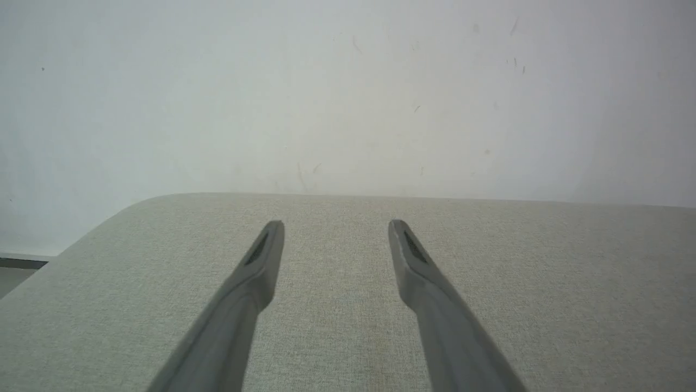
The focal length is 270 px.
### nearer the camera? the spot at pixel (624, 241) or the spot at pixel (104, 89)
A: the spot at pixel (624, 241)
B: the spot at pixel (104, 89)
A

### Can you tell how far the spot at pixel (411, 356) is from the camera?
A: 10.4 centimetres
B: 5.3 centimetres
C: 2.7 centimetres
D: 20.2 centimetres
D

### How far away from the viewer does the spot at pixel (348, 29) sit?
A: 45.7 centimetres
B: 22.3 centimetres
A

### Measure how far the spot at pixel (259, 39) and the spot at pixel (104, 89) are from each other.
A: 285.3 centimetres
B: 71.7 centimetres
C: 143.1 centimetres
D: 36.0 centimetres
D

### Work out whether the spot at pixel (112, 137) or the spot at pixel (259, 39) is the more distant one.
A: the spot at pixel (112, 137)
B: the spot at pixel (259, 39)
A

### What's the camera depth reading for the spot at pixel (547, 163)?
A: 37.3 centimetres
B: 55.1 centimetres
B

